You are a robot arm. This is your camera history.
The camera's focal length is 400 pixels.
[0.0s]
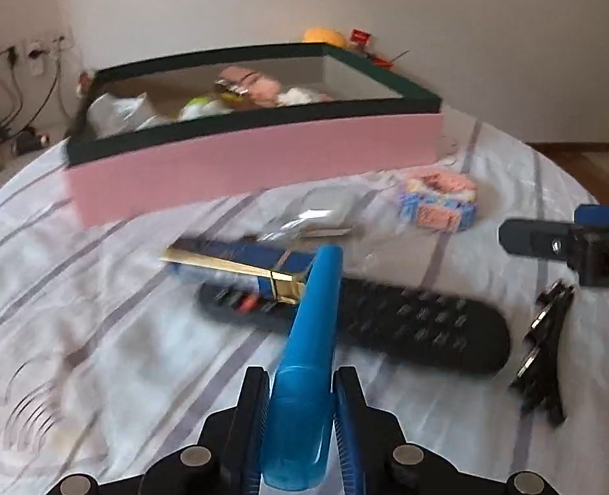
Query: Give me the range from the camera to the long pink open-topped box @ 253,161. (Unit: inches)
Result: ~10.4 in
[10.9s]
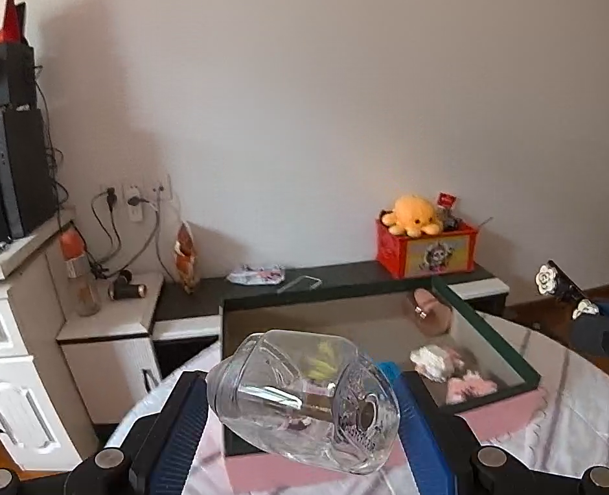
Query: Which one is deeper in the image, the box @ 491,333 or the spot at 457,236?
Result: the spot at 457,236
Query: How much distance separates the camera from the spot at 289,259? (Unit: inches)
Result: ~57.7 in
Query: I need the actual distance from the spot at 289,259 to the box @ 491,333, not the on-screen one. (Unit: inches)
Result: ~43.9 in
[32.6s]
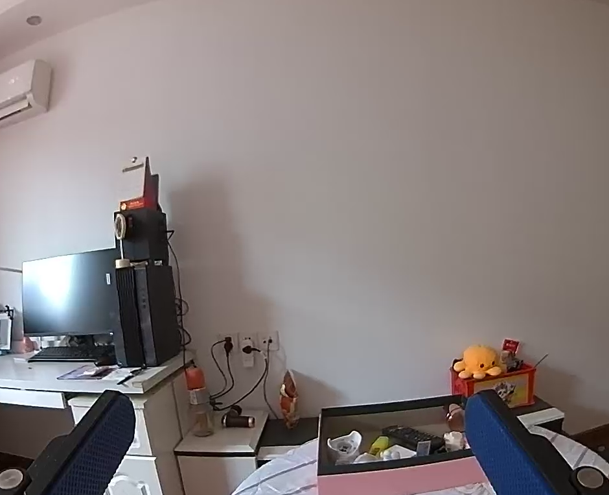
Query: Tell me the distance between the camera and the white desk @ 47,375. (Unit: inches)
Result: ~46.9 in
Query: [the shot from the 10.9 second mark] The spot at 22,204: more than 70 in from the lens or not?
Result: no
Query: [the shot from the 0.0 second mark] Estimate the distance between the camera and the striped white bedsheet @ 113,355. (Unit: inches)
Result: ~6.4 in
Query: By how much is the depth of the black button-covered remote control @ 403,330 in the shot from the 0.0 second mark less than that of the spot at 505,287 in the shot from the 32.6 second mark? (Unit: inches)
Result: 57.0 in
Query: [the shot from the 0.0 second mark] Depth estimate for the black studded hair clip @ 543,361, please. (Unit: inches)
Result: ~6.1 in
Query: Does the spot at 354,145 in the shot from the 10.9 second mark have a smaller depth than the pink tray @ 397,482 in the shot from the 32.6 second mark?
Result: no
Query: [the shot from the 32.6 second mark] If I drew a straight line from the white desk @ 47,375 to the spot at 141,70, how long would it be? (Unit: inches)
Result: ~58.9 in
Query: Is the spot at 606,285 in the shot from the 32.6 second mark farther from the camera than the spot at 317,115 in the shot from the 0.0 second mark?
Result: yes
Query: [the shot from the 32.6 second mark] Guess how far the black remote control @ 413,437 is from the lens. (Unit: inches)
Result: ~22.9 in
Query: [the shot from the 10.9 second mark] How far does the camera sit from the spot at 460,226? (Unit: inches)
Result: ~55.4 in
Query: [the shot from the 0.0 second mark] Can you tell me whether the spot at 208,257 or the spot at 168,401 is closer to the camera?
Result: the spot at 168,401
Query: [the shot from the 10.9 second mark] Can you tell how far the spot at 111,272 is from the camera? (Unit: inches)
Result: ~51.5 in
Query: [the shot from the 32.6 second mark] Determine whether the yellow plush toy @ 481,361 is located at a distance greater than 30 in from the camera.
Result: yes
